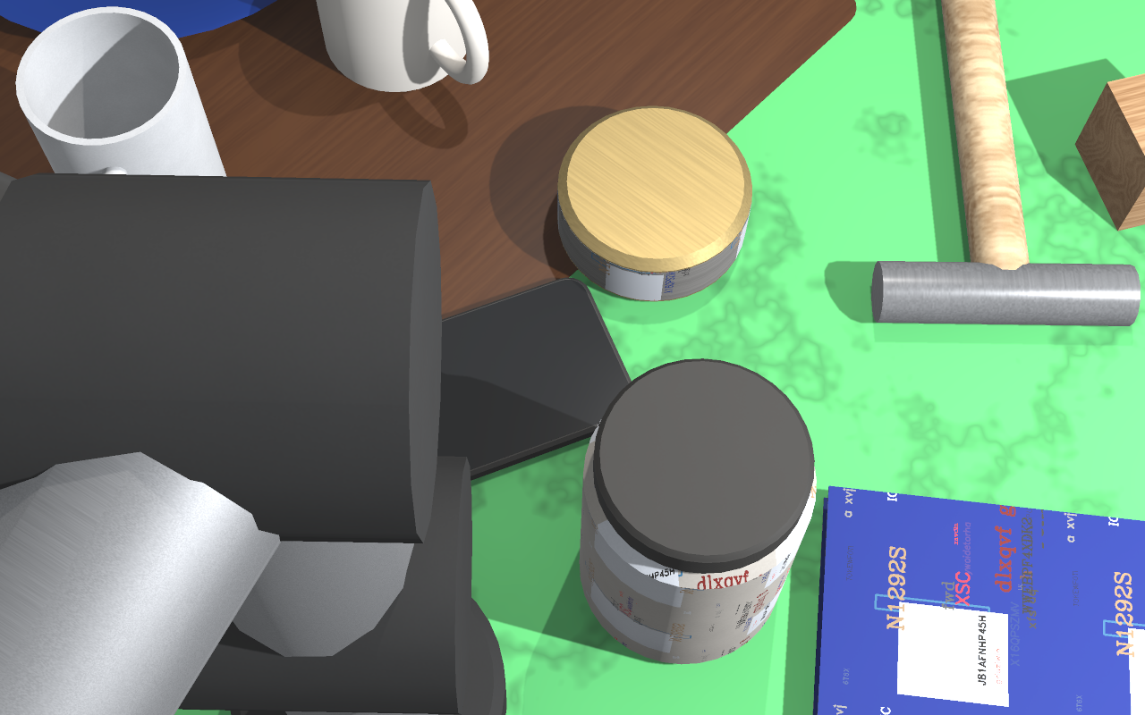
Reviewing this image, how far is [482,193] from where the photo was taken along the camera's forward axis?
733 mm

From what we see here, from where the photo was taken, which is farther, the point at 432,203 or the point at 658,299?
the point at 658,299

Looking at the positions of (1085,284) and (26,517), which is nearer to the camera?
(26,517)

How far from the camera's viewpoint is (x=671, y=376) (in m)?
0.559

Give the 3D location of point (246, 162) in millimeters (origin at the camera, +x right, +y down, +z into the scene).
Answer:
(-150, -90, 739)

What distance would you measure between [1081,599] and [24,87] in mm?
463

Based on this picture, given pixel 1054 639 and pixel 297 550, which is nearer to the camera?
pixel 297 550

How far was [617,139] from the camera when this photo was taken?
705mm

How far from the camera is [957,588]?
2.092 ft

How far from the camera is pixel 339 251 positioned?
0.315 meters

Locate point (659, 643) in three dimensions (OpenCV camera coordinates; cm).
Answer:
(3.3, 10.9, 61.1)

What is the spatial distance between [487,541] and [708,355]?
0.417 ft

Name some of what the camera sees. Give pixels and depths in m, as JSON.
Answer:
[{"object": "jar", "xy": [693, 508], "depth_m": 0.537}]

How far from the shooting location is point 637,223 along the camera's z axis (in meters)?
0.686

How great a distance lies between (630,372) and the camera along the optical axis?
694 mm

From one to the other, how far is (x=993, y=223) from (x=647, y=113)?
0.159m

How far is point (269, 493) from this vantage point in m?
0.319
